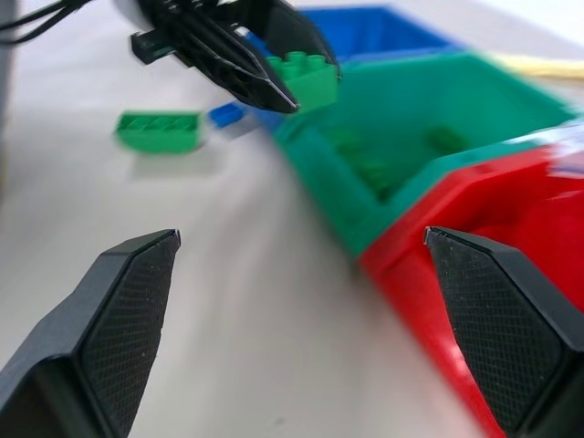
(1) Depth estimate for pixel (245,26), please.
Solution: around 0.218 m
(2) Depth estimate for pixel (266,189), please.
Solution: around 0.268 m
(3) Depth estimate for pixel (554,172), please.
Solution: around 0.198 m
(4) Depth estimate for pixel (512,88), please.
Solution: around 0.266 m
